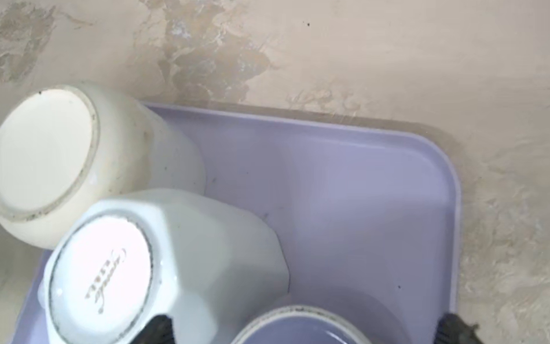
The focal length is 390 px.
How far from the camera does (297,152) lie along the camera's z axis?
26.6 centimetres

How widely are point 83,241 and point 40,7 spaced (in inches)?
12.84

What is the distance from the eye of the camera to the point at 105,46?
0.350 meters

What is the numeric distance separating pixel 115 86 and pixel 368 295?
252mm

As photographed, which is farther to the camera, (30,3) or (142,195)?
(30,3)

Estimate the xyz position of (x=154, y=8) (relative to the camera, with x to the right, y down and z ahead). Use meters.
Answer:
(-0.106, -0.137, 0.344)

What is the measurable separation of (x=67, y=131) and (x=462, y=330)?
0.641 feet

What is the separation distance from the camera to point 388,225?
237mm

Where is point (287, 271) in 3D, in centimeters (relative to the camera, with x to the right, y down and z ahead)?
(0.9, 5.5, 24.5)

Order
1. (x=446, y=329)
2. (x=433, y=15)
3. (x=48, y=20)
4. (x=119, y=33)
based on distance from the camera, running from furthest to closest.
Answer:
(x=48, y=20), (x=119, y=33), (x=433, y=15), (x=446, y=329)

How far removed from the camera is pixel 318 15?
29.1 centimetres

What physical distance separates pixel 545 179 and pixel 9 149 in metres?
0.295

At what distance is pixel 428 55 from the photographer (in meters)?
0.256

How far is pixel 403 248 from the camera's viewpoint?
0.758 ft

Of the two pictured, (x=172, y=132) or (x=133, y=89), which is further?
(x=133, y=89)

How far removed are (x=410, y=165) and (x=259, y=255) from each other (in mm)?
107

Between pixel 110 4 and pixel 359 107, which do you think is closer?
pixel 359 107

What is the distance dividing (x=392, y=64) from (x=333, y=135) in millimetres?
64

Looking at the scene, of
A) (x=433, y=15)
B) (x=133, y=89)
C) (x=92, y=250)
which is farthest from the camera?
(x=133, y=89)

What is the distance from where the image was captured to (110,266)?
0.533 feet

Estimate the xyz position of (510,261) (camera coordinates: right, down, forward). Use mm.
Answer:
(132, 46, 215)

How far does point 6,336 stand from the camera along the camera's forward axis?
12.02 inches

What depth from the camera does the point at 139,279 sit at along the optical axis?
156 mm
